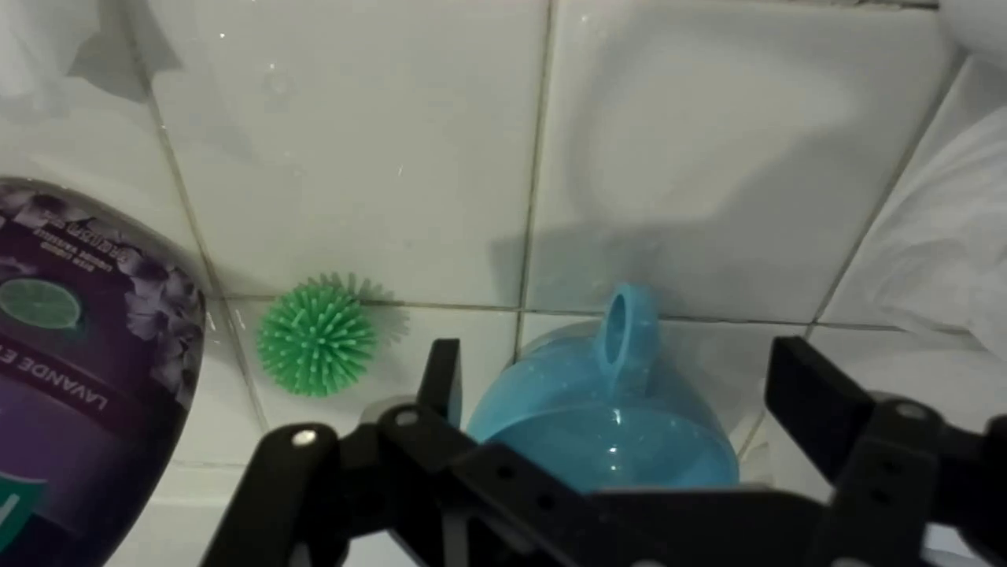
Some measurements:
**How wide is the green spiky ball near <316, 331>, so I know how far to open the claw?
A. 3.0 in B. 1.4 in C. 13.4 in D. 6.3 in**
B. 1.4 in

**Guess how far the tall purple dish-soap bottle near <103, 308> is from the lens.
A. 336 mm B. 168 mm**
B. 168 mm

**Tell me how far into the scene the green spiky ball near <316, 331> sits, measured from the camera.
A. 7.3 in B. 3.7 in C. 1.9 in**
A. 7.3 in

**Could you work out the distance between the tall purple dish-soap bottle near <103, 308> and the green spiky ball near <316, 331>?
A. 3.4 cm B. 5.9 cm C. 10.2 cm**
B. 5.9 cm

